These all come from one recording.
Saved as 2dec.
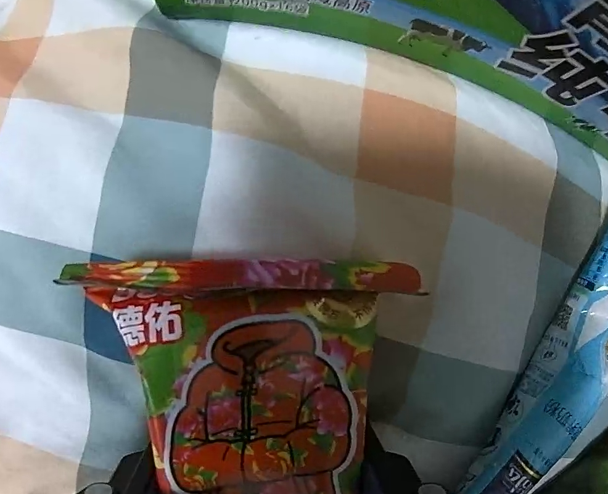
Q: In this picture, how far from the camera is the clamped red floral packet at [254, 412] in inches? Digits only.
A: 3.0
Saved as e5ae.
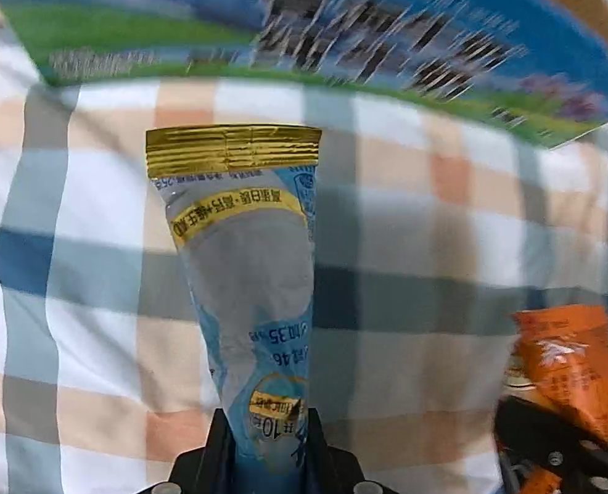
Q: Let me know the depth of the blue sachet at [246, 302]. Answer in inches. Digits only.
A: 3.1
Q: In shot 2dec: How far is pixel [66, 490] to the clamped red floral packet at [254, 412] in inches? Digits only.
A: 3.6
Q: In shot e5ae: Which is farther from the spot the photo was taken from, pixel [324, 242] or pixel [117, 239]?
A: pixel [324, 242]
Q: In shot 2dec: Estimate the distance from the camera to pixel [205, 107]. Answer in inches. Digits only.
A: 4.4
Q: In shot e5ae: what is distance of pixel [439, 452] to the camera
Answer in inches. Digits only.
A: 7.1
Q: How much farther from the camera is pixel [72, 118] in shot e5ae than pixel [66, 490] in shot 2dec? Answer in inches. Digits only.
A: 2.7
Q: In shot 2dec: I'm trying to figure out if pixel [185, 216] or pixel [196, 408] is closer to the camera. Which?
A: pixel [196, 408]
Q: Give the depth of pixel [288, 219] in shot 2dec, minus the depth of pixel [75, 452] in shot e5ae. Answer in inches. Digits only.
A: -0.8
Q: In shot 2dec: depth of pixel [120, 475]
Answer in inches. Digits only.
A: 2.6
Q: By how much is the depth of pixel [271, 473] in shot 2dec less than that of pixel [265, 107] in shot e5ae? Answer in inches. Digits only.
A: 4.5
